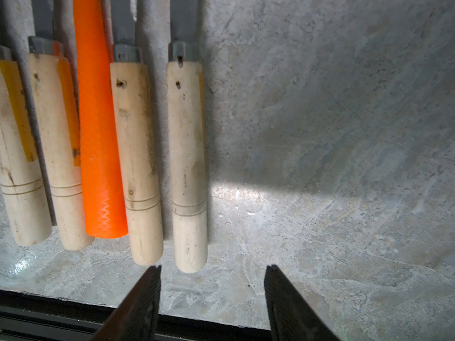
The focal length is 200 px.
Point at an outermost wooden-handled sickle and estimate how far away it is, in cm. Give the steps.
Location: (188, 161)
Endpoints: (168, 133), (204, 131)
Apparent size = √((204 - 168)² + (133 - 131)²) = 36 px
True size ≈ 2.1 cm
Depth = focal length · true size / apparent size = 200 · 2.1 / 36 = 11.7 cm
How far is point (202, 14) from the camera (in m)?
0.110
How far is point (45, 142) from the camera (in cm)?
12.3
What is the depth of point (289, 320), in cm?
6.6
